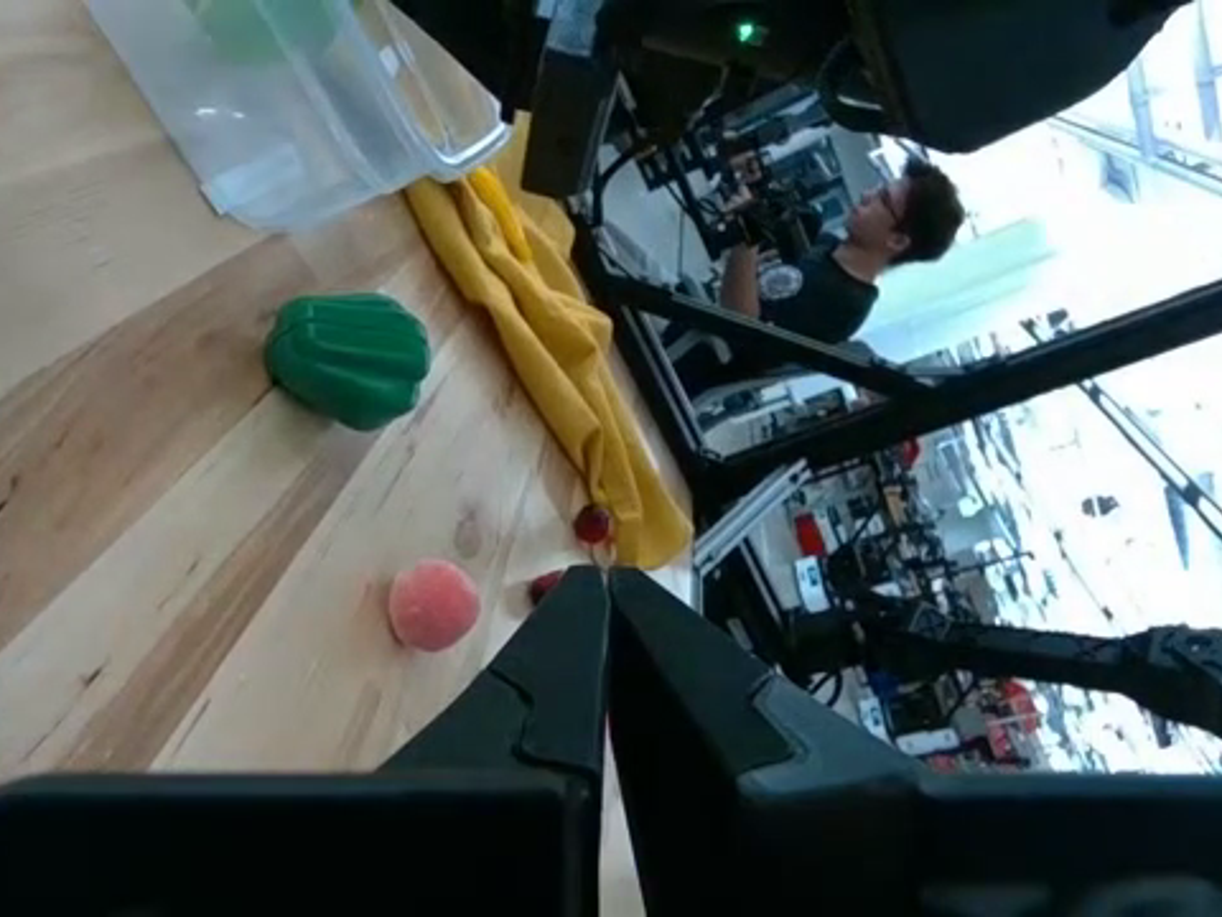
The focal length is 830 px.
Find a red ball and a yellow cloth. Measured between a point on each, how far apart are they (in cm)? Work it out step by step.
Red ball: at (431, 589), depth ≈ 30.3 cm
Yellow cloth: at (500, 255), depth ≈ 49.3 cm
Gap in the image plane ≈ 17.2 cm
Depth gap = 49.3 - 30.3 = 19.0 cm
Distance = √(gap in the image plane² + depth gap²) = √(17.2² + 19.0²) = 25.6 cm
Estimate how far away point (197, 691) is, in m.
0.217
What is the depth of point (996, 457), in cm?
387.4
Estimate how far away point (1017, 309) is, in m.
3.795
